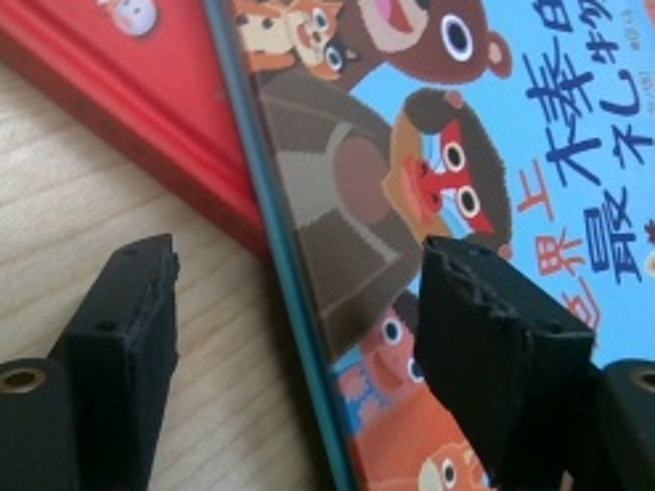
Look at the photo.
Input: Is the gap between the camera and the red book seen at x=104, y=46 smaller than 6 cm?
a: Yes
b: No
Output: b
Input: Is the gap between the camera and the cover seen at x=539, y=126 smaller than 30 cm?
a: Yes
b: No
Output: a
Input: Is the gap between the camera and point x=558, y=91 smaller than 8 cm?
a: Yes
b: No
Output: b
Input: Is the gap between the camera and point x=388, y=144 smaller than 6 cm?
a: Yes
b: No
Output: b
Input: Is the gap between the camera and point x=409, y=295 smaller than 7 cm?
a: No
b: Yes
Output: a
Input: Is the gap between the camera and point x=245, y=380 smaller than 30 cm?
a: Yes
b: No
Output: a
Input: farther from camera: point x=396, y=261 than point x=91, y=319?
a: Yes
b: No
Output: a
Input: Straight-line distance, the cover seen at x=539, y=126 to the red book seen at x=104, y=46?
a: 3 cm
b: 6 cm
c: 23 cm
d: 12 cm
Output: d
